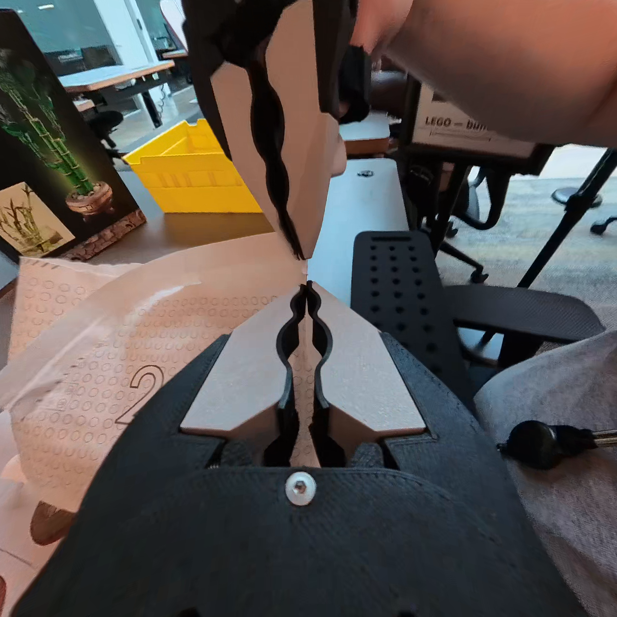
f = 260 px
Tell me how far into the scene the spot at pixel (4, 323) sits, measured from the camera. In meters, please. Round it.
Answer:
0.34
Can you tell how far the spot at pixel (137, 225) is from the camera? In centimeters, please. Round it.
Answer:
47
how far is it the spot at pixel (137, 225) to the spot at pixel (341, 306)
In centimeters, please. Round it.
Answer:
51
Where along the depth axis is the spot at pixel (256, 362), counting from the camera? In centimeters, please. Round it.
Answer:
8
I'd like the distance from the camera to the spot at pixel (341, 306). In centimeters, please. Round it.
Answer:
11
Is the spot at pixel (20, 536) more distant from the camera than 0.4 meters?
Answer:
No.
